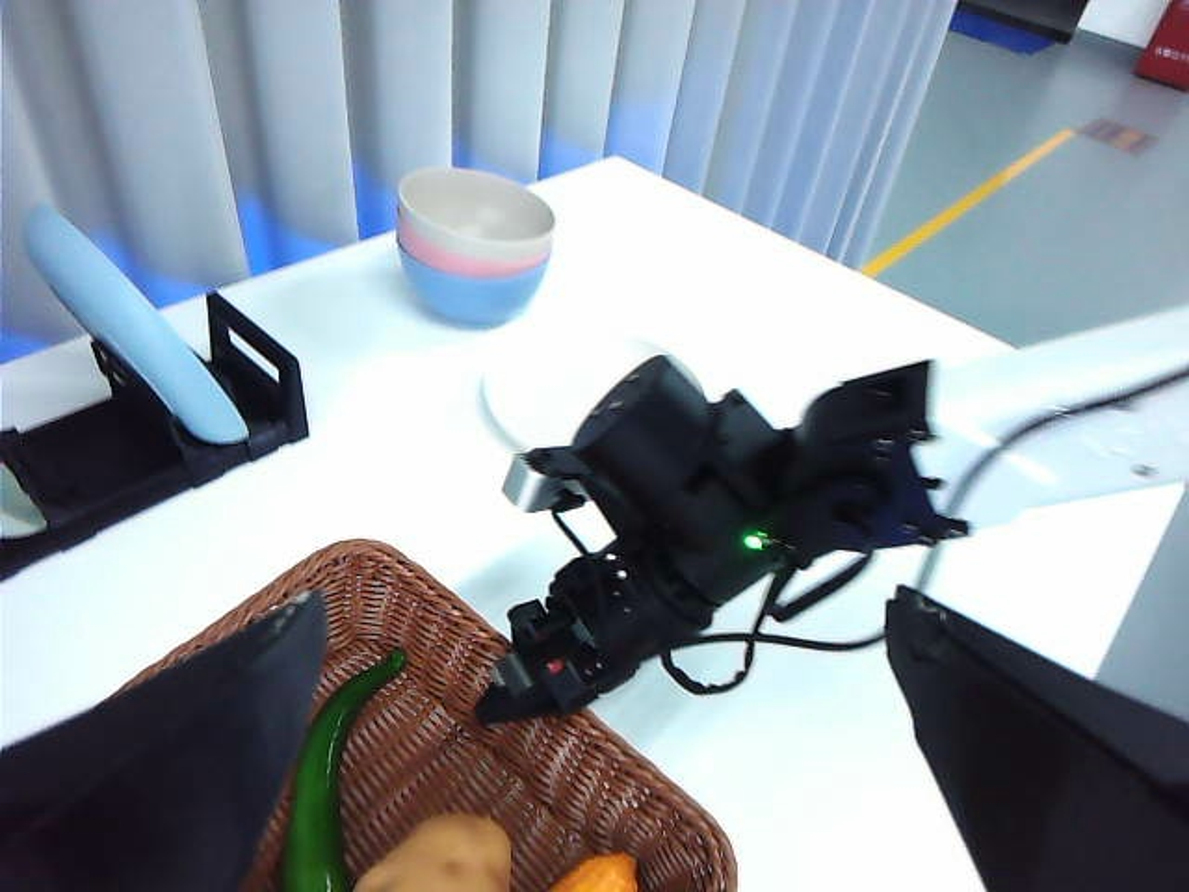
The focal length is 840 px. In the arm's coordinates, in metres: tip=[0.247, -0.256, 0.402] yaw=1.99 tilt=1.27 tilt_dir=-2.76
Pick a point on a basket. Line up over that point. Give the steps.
Basket: at (558, 762)
Where the gripper would land: below the picture
Gap right in the picture ≈ 0.014 m
Gap up in the picture ≈ 0.173 m
Picture right, in the arm's axes = (cos(yaw), sin(yaw)) = (cos(1.99), sin(1.99)) = (-0.407, 0.913)
Picture up, in the arm's axes = (-sin(yaw), cos(yaw)) = (-0.913, -0.407)
Move = gap right × picture right + gap up × picture up = 0.014 × (-0.407, 0.913) + 0.173 × (-0.913, -0.407) = (-0.164, -0.058) m
Target = tip + move = (0.247, -0.256) + (-0.164, -0.058) = (0.083, -0.314) m
Distance to move = √((-0.164)² + (-0.058)²) = 0.174 m
Already lined up (within 0.02 m)? 0.174 ≥ 0.02, so no
